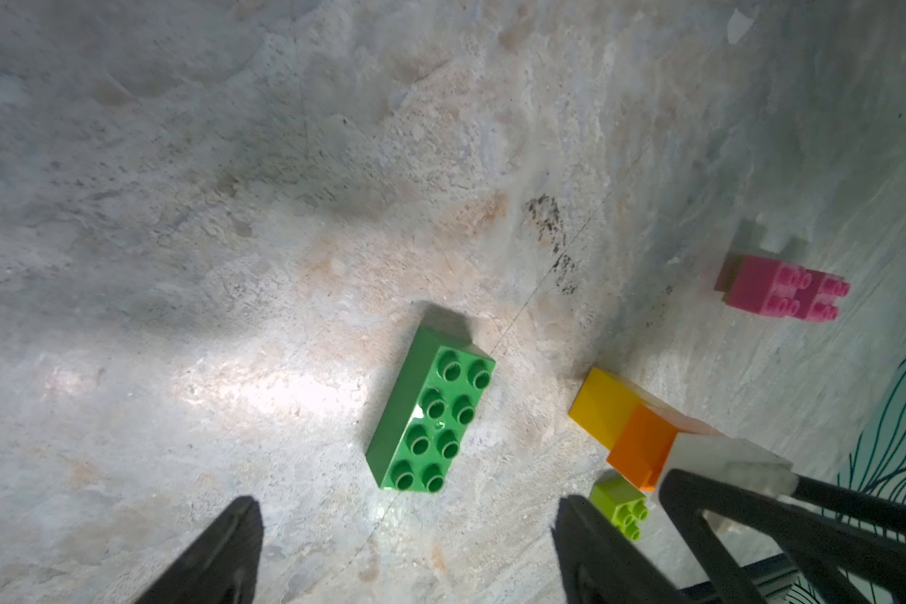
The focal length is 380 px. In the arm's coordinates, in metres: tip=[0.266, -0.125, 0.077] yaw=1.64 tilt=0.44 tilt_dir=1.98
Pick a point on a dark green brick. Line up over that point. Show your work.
Dark green brick: at (446, 374)
Going straight down, the gripper lands at: (339, 374)
Gap right in the picture ≈ 0.040 m
Gap up in the picture ≈ 0.000 m
Picture right, in the arm's axes = (cos(yaw), sin(yaw)) = (cos(1.64), sin(1.64)) = (-0.069, 0.998)
Picture up, in the arm's axes = (-sin(yaw), cos(yaw)) = (-0.998, -0.069)
Move = gap right × picture right + gap up × picture up = 0.040 × (-0.069, 0.998) + 0.000 × (-0.998, -0.069) = (-0.003, 0.040) m
Goal = tip + move = (0.266, -0.125) + (-0.003, 0.040) = (0.263, -0.085) m
Distance to move = √((-0.003)² + 0.040²) = 0.040 m
Lined up already (within 0.02 m)? 0.040 ≥ 0.02, so no
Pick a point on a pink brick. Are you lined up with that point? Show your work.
Pink brick: at (767, 283)
Going straight down, the gripper lands at: (339, 374)
Gap right in the picture ≈ 0.256 m
Gap up in the picture ≈ 0.012 m
Picture right, in the arm's axes = (cos(yaw), sin(yaw)) = (cos(1.64), sin(1.64)) = (-0.069, 0.998)
Picture up, in the arm's axes = (-sin(yaw), cos(yaw)) = (-0.998, -0.069)
Move = gap right × picture right + gap up × picture up = 0.256 × (-0.069, 0.998) + 0.012 × (-0.998, -0.069) = (-0.030, 0.255) m
Goal = tip + move = (0.266, -0.125) + (-0.030, 0.255) = (0.236, 0.130) m
Distance to move = √((-0.030)² + 0.255²) = 0.257 m
Lined up (within 0.02 m)? 0.257 ≥ 0.02, so no
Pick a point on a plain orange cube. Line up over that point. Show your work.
Plain orange cube: at (644, 444)
Going straight down, the gripper lands at: (339, 374)
Gap right in the picture ≈ 0.132 m
Gap up in the picture ≈ -0.041 m
Picture right, in the arm's axes = (cos(yaw), sin(yaw)) = (cos(1.64), sin(1.64)) = (-0.069, 0.998)
Picture up, in the arm's axes = (-sin(yaw), cos(yaw)) = (-0.998, -0.069)
Move = gap right × picture right + gap up × picture up = 0.132 × (-0.069, 0.998) + (-0.041) × (-0.998, -0.069) = (0.032, 0.135) m
Goal = tip + move = (0.266, -0.125) + (0.032, 0.135) = (0.298, 0.010) m
Distance to move = √(0.032² + 0.135²) = 0.139 m
Lined up already (within 0.02 m)? 0.139 ≥ 0.02, so no
